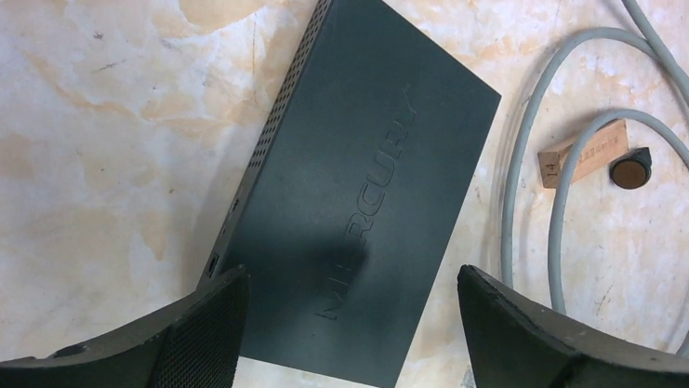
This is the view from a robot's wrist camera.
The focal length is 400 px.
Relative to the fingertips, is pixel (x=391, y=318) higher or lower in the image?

Lower.

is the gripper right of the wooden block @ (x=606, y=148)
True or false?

False.

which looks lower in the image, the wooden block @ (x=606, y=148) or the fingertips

The fingertips.

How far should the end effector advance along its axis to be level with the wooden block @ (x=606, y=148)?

13.0 centimeters.

